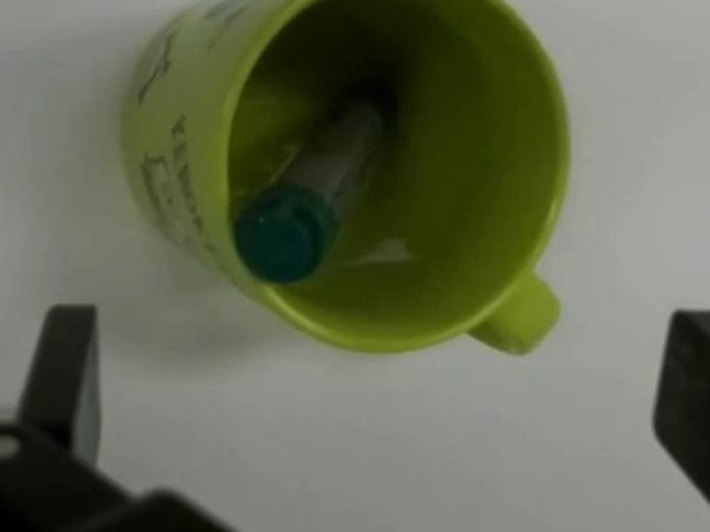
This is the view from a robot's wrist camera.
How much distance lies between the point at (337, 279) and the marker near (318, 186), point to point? 53 mm
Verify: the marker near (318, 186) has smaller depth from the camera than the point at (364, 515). yes
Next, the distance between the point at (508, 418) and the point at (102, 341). 142 mm
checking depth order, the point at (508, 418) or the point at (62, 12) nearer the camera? the point at (62, 12)
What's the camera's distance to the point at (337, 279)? 258 mm
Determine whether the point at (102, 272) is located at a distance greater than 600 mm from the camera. no
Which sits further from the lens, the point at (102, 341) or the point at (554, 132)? the point at (102, 341)
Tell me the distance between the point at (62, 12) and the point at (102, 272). 74 mm
